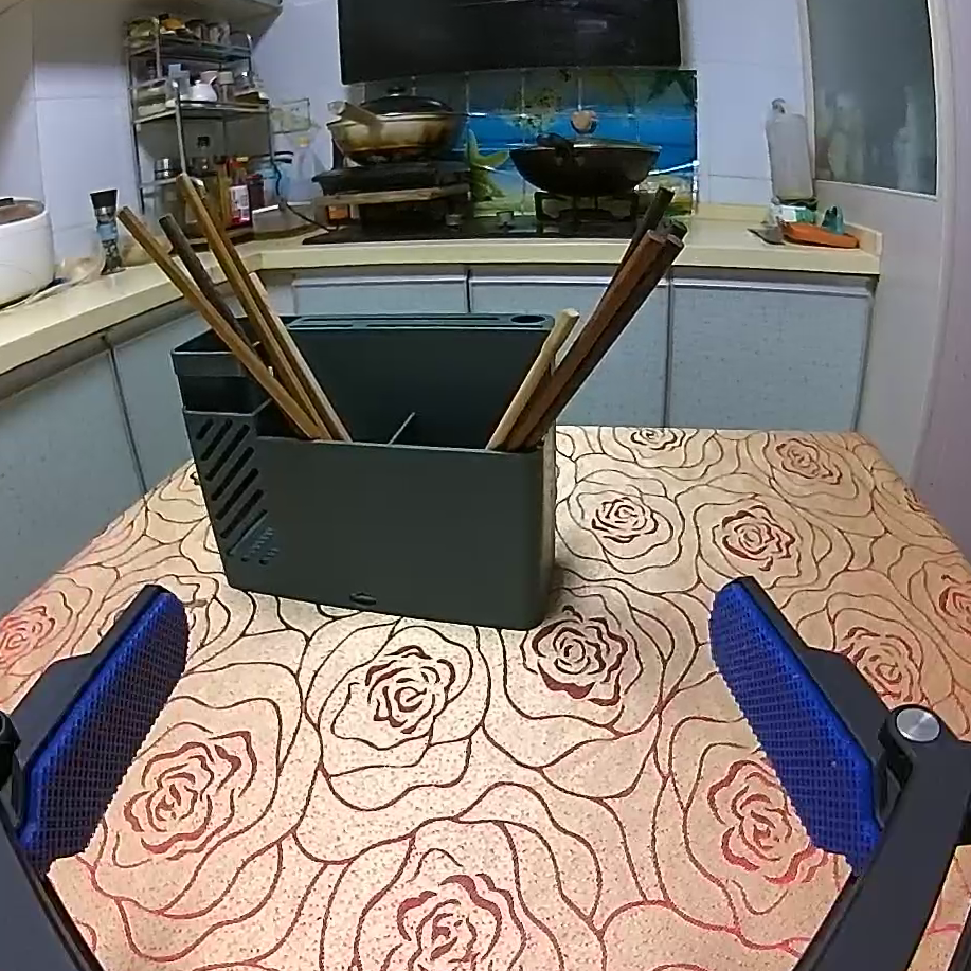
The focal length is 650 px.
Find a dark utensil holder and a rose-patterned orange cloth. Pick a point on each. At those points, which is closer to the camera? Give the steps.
Dark utensil holder: pixel (415, 520), depth ≈ 34.5 cm
Rose-patterned orange cloth: pixel (375, 835), depth ≈ 23.2 cm
Comparison: 23.2 < 34.5
Closer to the camera: rose-patterned orange cloth
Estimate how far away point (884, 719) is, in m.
0.061
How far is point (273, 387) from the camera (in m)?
0.329
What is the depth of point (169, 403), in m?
1.055
